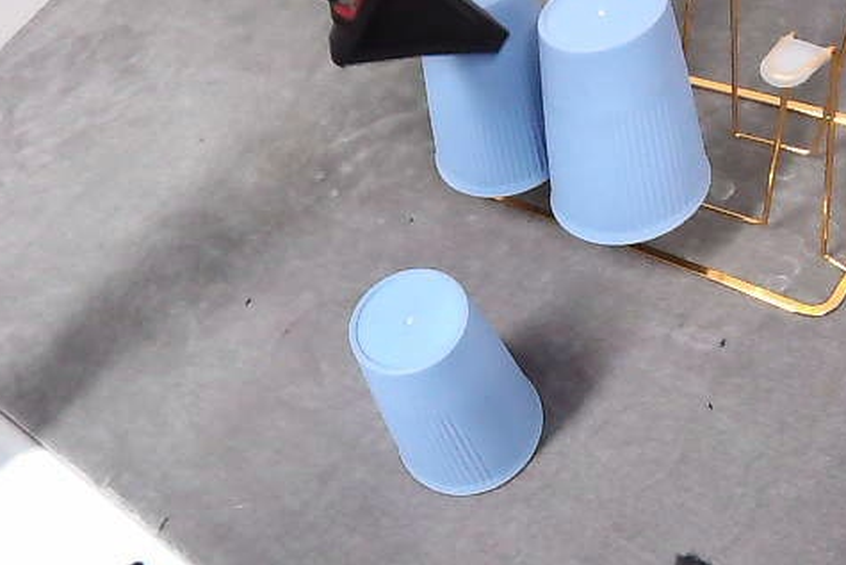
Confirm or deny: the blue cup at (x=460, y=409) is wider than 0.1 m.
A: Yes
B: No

B: No

